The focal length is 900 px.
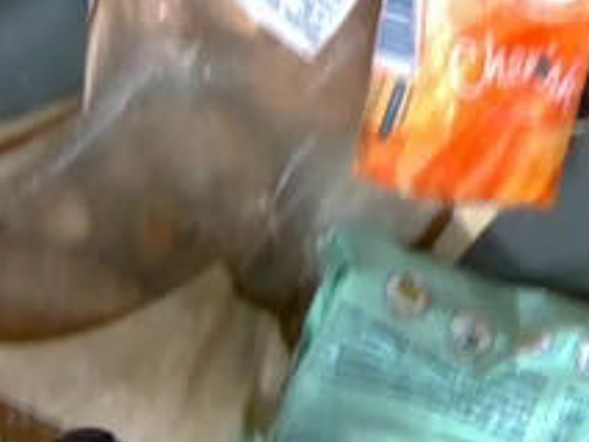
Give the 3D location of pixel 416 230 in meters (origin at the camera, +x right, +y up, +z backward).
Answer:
(0.033, -0.003, -0.244)

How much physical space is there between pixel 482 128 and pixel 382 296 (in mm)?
49

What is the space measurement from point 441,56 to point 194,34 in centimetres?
5.4

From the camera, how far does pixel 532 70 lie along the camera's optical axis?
7.95 inches

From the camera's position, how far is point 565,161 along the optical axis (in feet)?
0.803

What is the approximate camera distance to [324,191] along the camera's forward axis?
0.237 meters

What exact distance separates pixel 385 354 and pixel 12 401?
0.084 metres

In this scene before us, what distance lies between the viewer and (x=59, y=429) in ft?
0.750

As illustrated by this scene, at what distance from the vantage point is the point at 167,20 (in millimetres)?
206

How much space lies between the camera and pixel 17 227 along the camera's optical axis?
0.227 metres

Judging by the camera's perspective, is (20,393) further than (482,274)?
No

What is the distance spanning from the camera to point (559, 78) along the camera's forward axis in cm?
20.7

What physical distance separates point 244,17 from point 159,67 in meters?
0.021

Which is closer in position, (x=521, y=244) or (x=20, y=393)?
(x=20, y=393)

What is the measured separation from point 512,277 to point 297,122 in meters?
0.076

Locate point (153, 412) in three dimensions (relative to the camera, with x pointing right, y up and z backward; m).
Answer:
(-0.032, -0.046, -0.234)

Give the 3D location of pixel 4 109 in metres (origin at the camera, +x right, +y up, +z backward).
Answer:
(-0.076, 0.031, -0.271)

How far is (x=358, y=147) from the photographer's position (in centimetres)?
21.3

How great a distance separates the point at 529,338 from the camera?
0.222m

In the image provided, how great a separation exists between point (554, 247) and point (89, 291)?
4.73 inches
